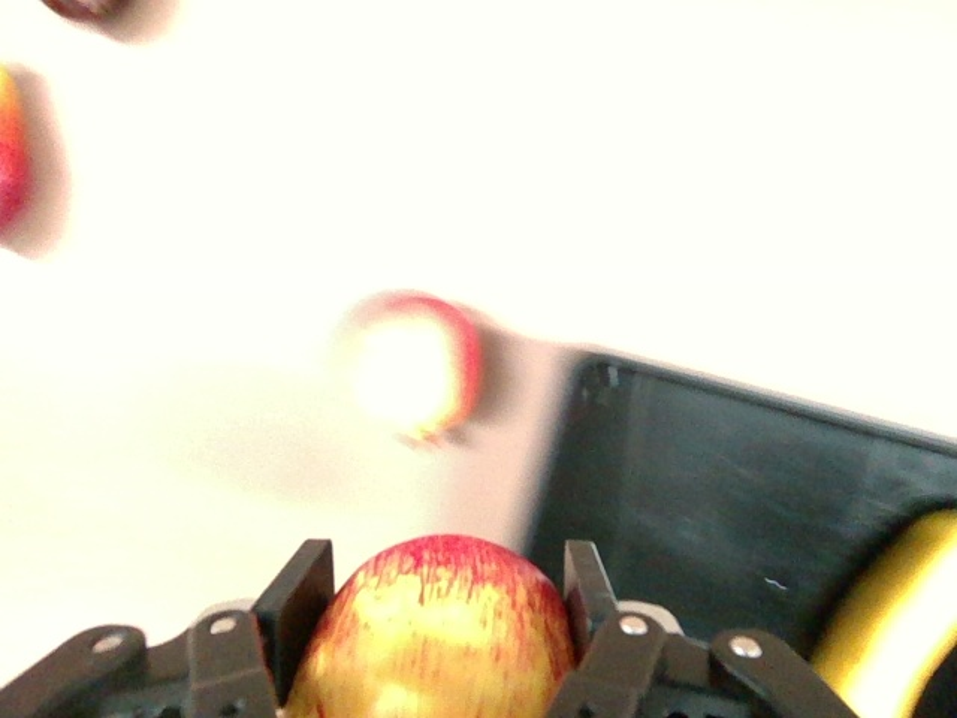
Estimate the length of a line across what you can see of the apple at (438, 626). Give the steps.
Actual size ≈ 6.0 cm
Opposite edges: (317, 626), (567, 626)
Size in the image = 567 − 317 = 250 px
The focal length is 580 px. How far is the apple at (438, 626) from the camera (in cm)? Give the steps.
Distance = focal length × actual size / size in the image = 580 × 6.0 / 250 = 13.9 cm
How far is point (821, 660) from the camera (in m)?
0.330
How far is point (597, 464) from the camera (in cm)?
35.1
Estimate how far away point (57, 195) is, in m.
0.389
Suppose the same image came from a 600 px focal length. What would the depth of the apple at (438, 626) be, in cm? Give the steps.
Distance = focal length × actual size / size in the image = 600 × 6.0 / 250 = 14.4 cm
